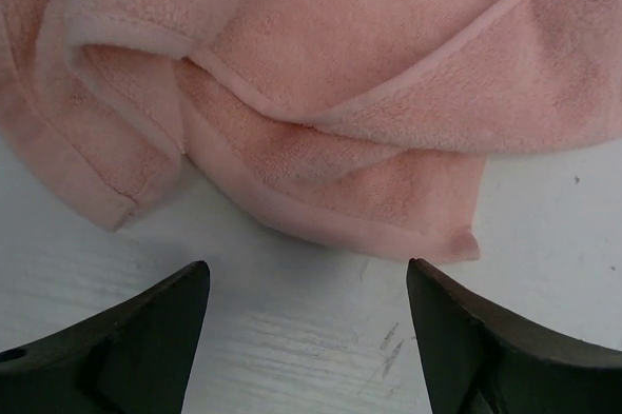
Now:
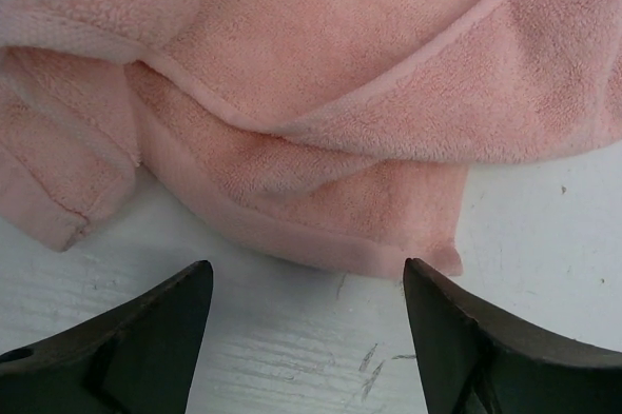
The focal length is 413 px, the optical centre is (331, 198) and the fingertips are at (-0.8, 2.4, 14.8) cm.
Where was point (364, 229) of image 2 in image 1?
[387, 215]
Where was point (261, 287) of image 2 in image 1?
[290, 268]
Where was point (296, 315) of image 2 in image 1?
[323, 295]
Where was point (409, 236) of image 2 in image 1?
[429, 222]
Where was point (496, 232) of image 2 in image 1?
[511, 219]
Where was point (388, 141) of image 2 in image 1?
[414, 131]
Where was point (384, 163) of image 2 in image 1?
[407, 153]
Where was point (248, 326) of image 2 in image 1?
[278, 305]
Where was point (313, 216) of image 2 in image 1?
[340, 202]
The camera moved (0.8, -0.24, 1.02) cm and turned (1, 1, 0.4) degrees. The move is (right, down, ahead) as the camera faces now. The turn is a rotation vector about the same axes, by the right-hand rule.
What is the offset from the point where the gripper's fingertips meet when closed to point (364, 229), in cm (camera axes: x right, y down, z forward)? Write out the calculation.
Match in image 1: (387, 215)
Lens distortion: small
With the camera's turn undone = (387, 215) rotated by (-1, -1, -0.4) degrees = (380, 222)
Disparity in x = 380 - 364 = 16 px
Pixels from centre = 380 - 331 = 49 px
Depth = (focal length * move right - pixels from centre * move ahead) / disparity = (413 * 0.8 - 49 * 1.02) / 16 = (330.4 - 49.98) / 16 = 280.42 / 16 = 17.5 cm
Right of the camera = (x - centre x) * depth / focal length = (364 - 331) * 17.5 / 413 = 1.4 cm
Down from the camera = (y - centre y) * depth / focal length = (229 - 198) * 17.5 / 413 = 1.3 cm
From the fingertips = (right, down, depth) - fingertips = (1.4, 1.3, 17.5) - (-0.8, 2.4, 14.8) = (2.2, -1.1, 2.7) cm
Between the fingers? no
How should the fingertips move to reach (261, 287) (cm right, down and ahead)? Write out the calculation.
Match in image 1: (290, 268)
Lens distortion: small
With the camera's turn undone = (290, 268) rotated by (-1, -1, -0.4) degrees = (283, 276)
Disparity in x = 283 - 261 = 22 px
Pixels from centre = 283 - 331 = -48 px
Depth = (focal length * move right - pixels from centre * move ahead) / disparity = (413 * 0.8 - (-48) * 1.02) / 22 = (330.4 - (-48.96)) / 22 = 379.36 / 22 = 17.2 cm
Right of the camera = (x - centre x) * depth / focal length = (261 - 331) * 17.2 / 413 = -2.9 cm
Down from the camera = (y - centre y) * depth / focal length = (287 - 198) * 17.2 / 413 = 3.7 cm
From the fingertips = (right, down, depth) - fingertips = (-2.9, 3.7, 17.2) - (-0.8, 2.4, 14.8) = (-2.1, 1.3, 2.4) cm
Between the fingers? no
